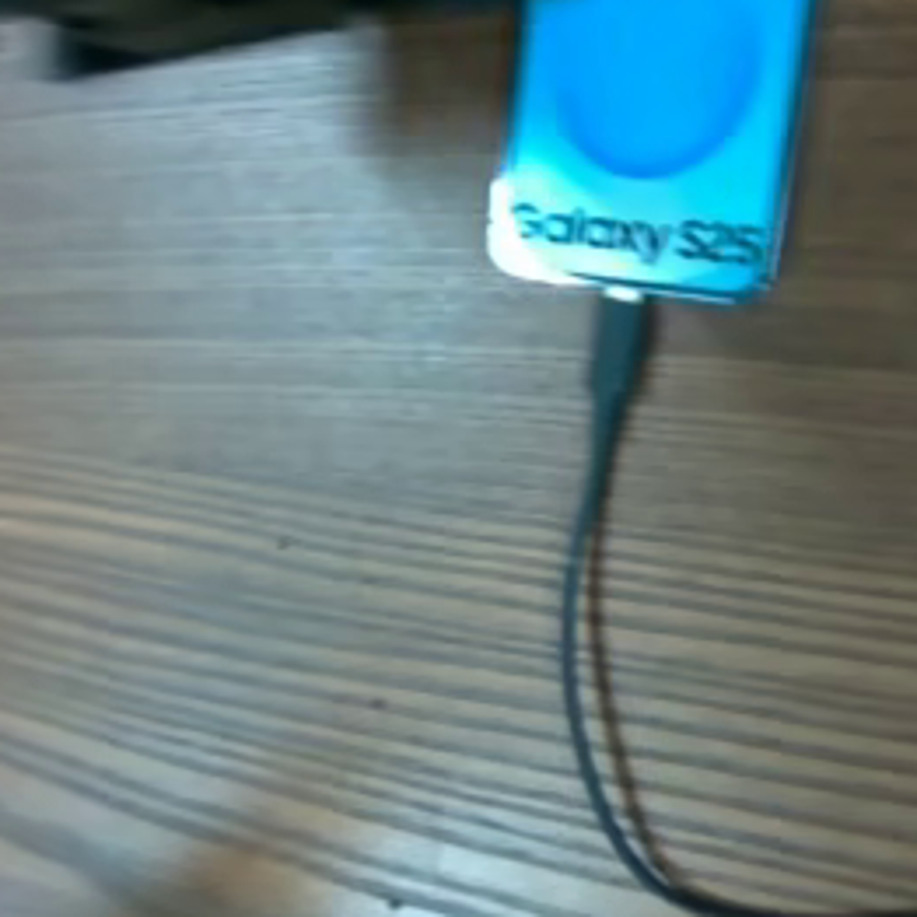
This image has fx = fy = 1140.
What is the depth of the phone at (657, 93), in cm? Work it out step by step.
True size ≈ 6.8 cm
Opposite edges: (523, 73), (800, 115)
Apparent size = sqrt((800 - 523)^2 + (115 - 73)^2) = 280 px
Depth = focal length * true size / apparent size = 1140 * 6.8 / 280 = 27.7 cm
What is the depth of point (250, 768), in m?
0.35
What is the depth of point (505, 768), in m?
0.32
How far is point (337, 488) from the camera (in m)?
0.32
